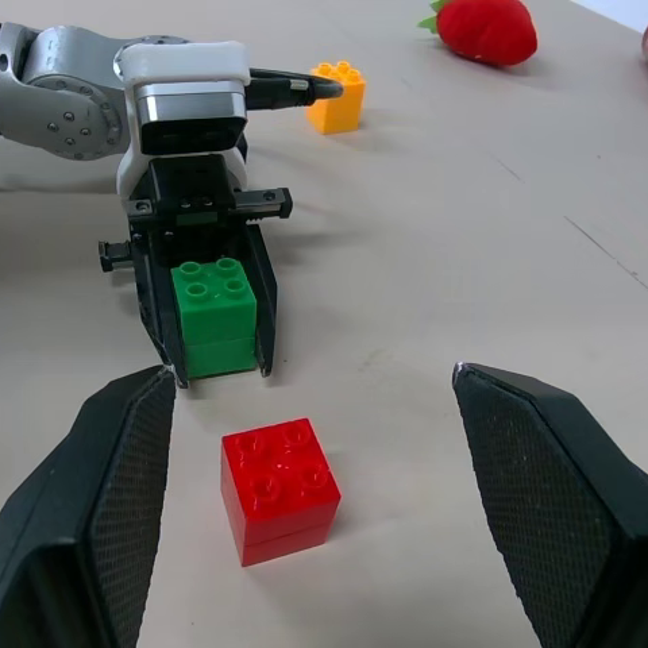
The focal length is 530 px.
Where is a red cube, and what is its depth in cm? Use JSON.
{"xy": [280, 488], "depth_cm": 17.1}
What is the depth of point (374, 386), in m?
0.243
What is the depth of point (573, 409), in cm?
7.4
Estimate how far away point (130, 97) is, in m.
0.212
